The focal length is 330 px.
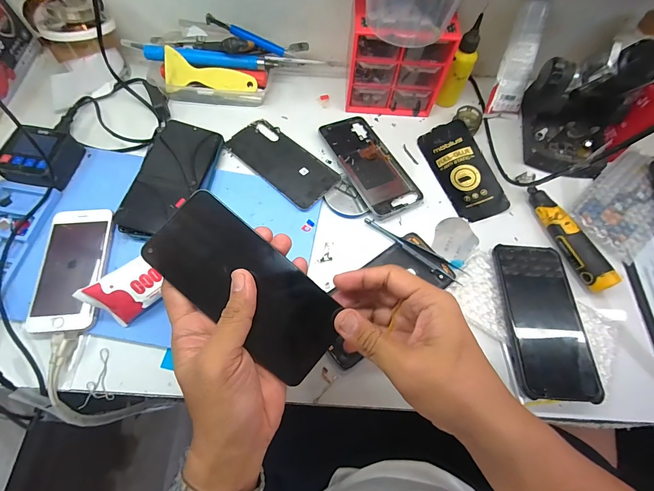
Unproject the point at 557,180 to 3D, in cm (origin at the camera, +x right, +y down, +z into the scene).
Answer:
(32.0, -9.1, 45.7)

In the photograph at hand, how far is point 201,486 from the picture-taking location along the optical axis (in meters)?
0.222

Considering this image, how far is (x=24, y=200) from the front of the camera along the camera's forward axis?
1.280 feet

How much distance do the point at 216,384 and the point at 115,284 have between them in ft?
0.585

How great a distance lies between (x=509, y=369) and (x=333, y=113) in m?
0.394

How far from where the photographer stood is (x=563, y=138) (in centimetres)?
46.1

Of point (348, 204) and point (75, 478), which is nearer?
point (348, 204)

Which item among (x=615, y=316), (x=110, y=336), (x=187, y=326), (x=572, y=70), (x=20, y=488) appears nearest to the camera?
(x=187, y=326)

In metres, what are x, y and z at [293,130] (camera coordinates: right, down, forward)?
(-0.048, -0.163, 0.463)

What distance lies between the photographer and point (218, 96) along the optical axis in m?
0.467

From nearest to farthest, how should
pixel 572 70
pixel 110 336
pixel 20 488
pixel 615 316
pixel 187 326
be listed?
1. pixel 187 326
2. pixel 110 336
3. pixel 615 316
4. pixel 572 70
5. pixel 20 488

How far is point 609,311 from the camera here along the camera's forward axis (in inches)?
14.43

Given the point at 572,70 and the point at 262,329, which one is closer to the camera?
the point at 262,329

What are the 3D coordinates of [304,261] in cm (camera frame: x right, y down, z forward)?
(-1.9, 1.3, 27.1)

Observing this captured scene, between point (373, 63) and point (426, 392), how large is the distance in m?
0.387

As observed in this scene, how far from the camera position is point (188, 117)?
18.26 inches

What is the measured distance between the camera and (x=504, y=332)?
0.349 meters

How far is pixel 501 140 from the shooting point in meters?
0.478

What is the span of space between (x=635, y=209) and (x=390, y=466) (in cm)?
45.4

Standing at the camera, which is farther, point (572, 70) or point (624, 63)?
point (572, 70)

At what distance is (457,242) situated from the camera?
403mm

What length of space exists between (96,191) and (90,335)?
17.8 cm

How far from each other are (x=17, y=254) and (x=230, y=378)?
32.8 centimetres
